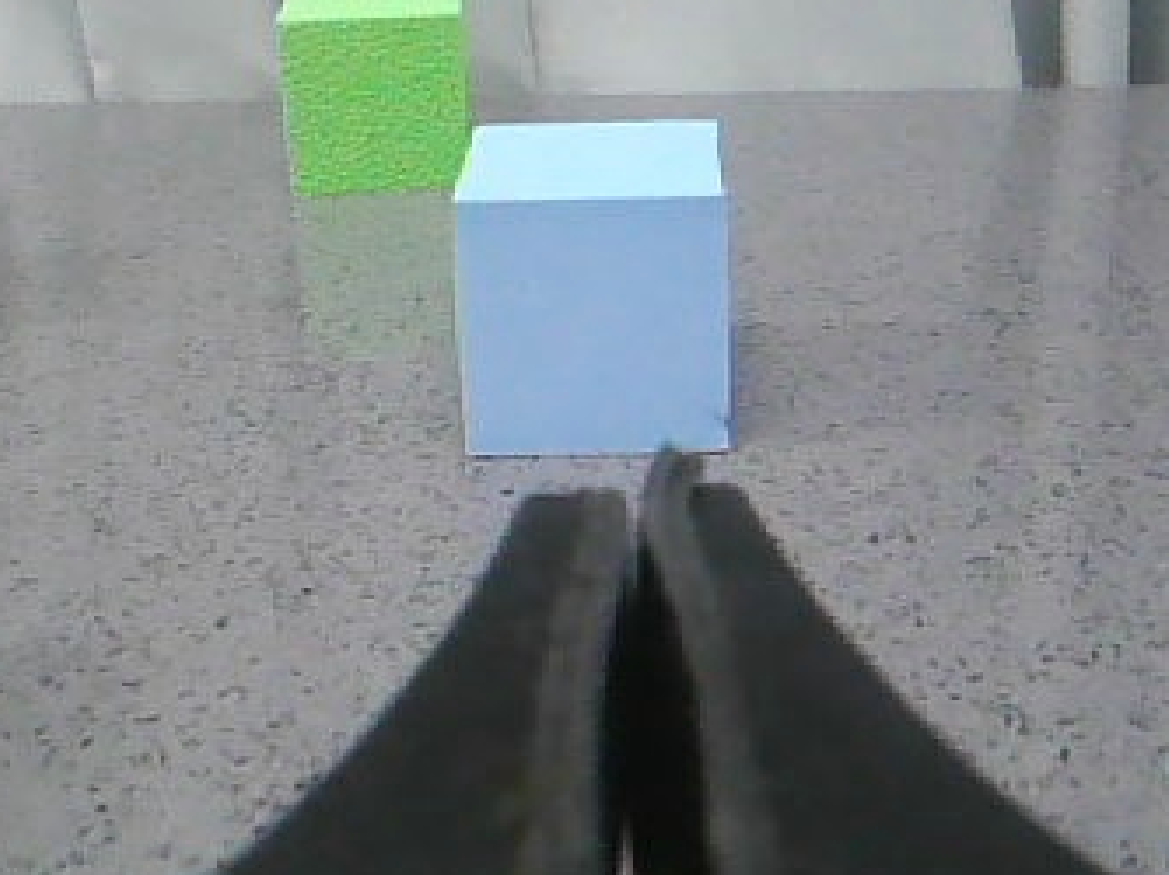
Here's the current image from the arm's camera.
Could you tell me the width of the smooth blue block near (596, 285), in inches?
Maybe 2.3 in.
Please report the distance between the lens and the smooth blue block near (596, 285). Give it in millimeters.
373 mm, roughly.
